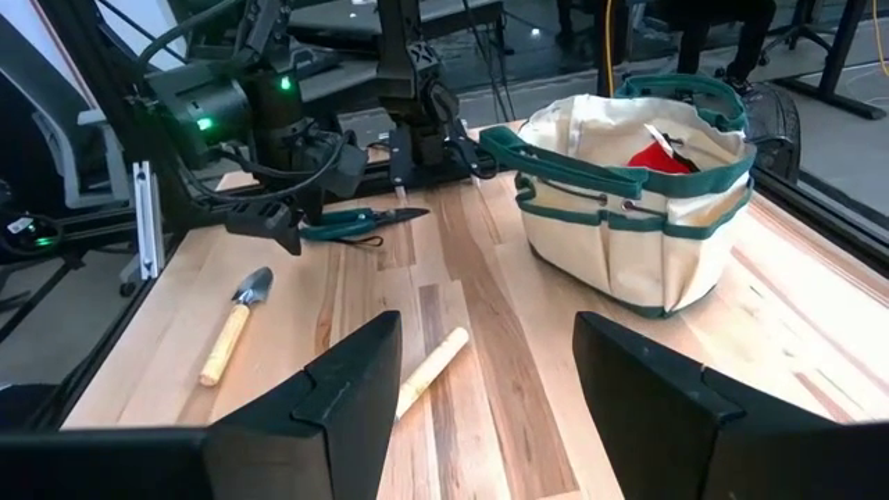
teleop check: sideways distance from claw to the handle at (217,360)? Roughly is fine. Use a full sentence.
The side-to-side move that centers the gripper on the handle at (217,360) is 22 centimetres left.
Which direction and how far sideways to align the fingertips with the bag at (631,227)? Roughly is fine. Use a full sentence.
The horizontal offset in the image from the tool tip to the bag at (631,227) is 12 centimetres right.
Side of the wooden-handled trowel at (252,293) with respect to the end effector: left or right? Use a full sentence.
With respect to the fingers, the wooden-handled trowel at (252,293) is located on the left.
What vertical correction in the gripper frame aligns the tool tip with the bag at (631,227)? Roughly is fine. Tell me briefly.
Move the gripper 5 centimetres down.
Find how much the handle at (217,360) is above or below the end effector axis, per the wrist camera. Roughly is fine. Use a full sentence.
In gripper coordinates, the vertical delta from the gripper's pointing axis to the handle at (217,360) is 18 centimetres down.
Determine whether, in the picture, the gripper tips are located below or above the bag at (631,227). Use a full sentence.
In the picture, the gripper tips are below the bag at (631,227).
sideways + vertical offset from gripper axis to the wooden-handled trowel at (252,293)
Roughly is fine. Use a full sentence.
It's 23 centimetres left and 16 centimetres down in the gripper's frame.
